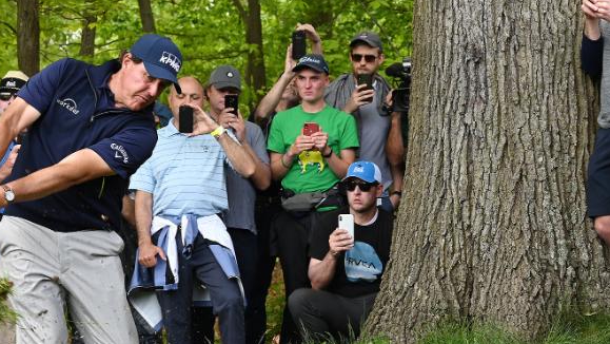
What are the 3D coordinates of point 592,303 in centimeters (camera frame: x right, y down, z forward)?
(155, 71, 628)

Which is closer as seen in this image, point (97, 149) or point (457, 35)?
point (97, 149)

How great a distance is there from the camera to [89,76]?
222 inches

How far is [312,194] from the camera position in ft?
26.8

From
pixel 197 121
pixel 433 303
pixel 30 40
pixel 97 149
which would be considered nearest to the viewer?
pixel 97 149

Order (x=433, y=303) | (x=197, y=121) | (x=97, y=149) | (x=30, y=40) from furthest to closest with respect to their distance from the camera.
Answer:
(x=30, y=40), (x=197, y=121), (x=433, y=303), (x=97, y=149)

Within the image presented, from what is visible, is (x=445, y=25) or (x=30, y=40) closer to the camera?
(x=445, y=25)

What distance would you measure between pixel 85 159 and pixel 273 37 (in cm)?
951

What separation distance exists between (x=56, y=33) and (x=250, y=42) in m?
3.41

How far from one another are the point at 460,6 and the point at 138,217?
2763 millimetres

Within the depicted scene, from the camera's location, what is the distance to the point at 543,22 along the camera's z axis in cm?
646

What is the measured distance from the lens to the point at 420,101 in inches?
268

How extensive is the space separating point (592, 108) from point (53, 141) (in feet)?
9.79

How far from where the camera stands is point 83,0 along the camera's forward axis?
1161 cm

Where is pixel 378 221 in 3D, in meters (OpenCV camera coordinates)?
(0.49, 0.33, 7.74)

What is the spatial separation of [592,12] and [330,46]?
6.96 m

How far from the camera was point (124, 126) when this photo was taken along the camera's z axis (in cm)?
559

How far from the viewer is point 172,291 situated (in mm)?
7847

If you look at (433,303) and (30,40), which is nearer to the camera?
(433,303)

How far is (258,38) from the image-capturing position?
13383 mm

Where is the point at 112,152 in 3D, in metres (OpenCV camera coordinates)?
(-0.91, -0.09, 5.40)

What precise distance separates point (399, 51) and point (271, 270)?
5.32m

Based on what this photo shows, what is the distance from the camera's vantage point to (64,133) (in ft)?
18.3
